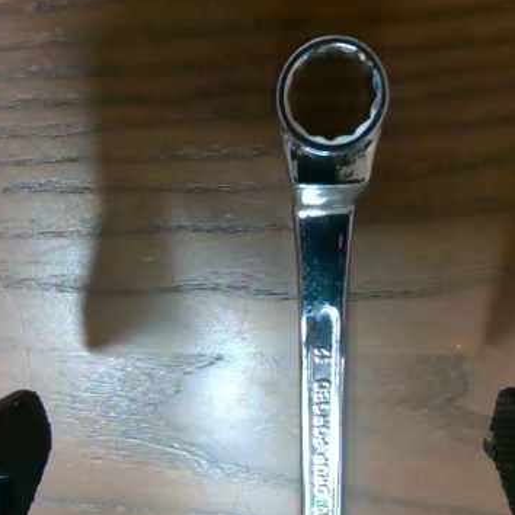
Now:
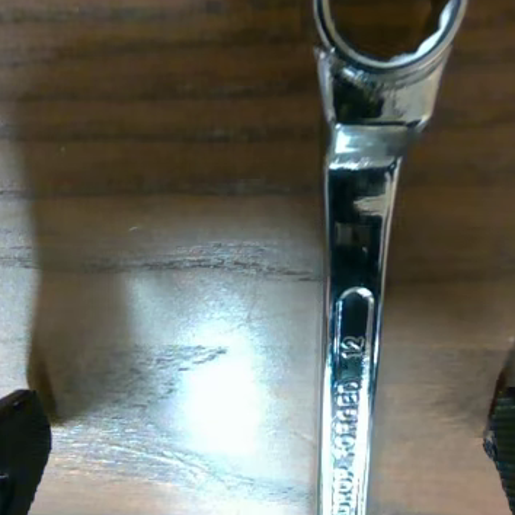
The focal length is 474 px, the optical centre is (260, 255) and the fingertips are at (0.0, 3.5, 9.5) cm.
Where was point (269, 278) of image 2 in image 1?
[256, 298]
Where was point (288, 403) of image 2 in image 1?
[276, 401]
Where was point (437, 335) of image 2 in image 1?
[396, 343]
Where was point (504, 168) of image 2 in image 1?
[439, 209]
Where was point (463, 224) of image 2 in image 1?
[410, 253]
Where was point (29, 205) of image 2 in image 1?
[64, 243]
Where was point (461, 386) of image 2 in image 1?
[420, 385]
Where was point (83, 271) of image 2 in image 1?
[106, 294]
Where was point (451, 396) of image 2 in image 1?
[412, 394]
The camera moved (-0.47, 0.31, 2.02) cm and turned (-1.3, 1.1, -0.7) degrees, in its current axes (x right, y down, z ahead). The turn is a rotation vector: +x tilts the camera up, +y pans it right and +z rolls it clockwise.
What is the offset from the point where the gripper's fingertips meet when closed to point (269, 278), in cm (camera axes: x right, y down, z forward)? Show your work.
Same point in image 1: (256, 298)
Lens distortion: small
Without the rotation = (256, 298) rotated by (1.3, -1.1, 0.7) degrees = (246, 287)
Parallax in x = 246 − 269 = -23 px
Pixels from centre = 246 − 260 = -14 px
Depth = (focal length × move right − pixels from centre × move ahead) / parallax = (474 × (-0.47) − (-14) × 2.02) / (-23) = (-222.78 − (-28.28)) / (-23) = -194.5 / (-23) = 8.5 cm
Right of the camera = (x − centre x) × depth / focal length = (269 − 260) × 8.5 / 474 = 0.2 cm
Down from the camera = (y − centre y) × depth / focal length = (278 − 255) × 8.5 / 474 = 0.4 cm
Offset = (right, down, depth) − fingertips = (0.2, 0.4, 8.5) − (0.0, 3.5, 9.5) = (0.2, -3.1, -1.0) cm
Between the fingers? no
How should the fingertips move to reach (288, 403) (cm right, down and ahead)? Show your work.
Same point in image 1: (276, 401)
Lens distortion: small
Without the rotation = (276, 401) rotated by (1.3, -1.1, 0.7) degrees = (265, 389)
Parallax in x = 265 − 288 = -23 px
Pixels from centre = 265 − 260 = 5 px
Depth = (focal length × move right − pixels from centre × move ahead) / parallax = (474 × (-0.47) − 5 × 2.02) / (-23) = (-222.78 − 10.1) / (-23) = -232.88 / (-23) = 10.1 cm
Right of the camera = (x − centre x) × depth / focal length = (288 − 260) × 10.1 / 474 = 0.6 cm
Down from the camera = (y − centre y) × depth / focal length = (403 − 255) × 10.1 / 474 = 3.2 cm
Offset = (right, down, depth) − fingertips = (0.6, 3.2, 10.1) − (0.0, 3.5, 9.5) = (0.6, -0.3, 0.6) cm
Between the fingers? maybe
